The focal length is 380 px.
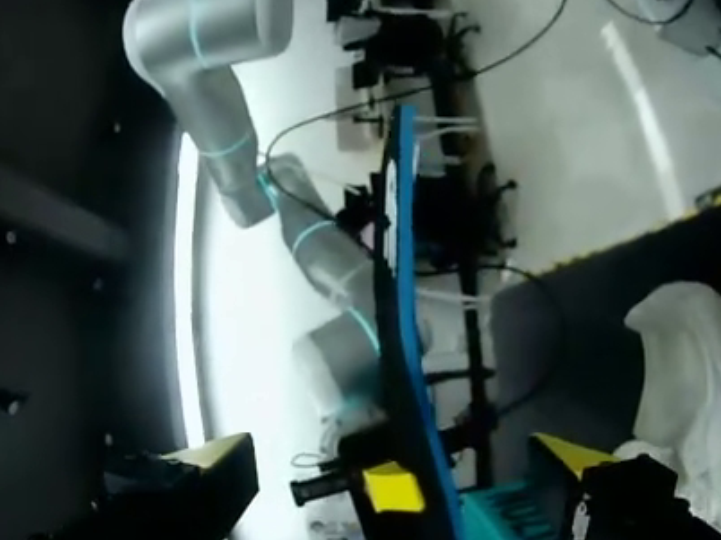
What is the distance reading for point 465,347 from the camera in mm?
3217

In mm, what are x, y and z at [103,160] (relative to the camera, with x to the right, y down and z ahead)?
(-2373, -1040, 2795)

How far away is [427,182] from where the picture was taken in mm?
2390

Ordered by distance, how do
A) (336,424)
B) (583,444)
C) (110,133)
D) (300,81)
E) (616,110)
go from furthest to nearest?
1. (300,81)
2. (110,133)
3. (616,110)
4. (583,444)
5. (336,424)

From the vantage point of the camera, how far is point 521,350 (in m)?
0.70

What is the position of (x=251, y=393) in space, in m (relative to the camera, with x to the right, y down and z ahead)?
(-0.969, 1.068, 3.113)

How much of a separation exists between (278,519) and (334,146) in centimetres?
355.6

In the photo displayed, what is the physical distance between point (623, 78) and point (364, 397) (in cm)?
153.8

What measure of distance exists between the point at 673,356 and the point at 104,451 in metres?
3.51

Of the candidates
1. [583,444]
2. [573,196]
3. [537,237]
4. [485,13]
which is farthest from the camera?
[485,13]

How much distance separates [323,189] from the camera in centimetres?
343.3

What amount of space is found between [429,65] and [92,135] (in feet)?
9.89

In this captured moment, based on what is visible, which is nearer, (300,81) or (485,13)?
(485,13)

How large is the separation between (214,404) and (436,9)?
4.49 metres

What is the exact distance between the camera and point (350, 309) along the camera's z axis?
1.559 ft

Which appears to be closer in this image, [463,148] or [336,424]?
[336,424]

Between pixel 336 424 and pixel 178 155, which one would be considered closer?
pixel 336 424

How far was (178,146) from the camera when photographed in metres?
2.99

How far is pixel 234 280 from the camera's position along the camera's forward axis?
3.30 m

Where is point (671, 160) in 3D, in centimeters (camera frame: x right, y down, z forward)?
(104.1, -40.3, 92.9)

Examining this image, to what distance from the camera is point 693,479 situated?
0.16 metres

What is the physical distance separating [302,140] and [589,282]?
11.285 ft

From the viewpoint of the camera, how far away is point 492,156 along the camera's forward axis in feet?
8.43
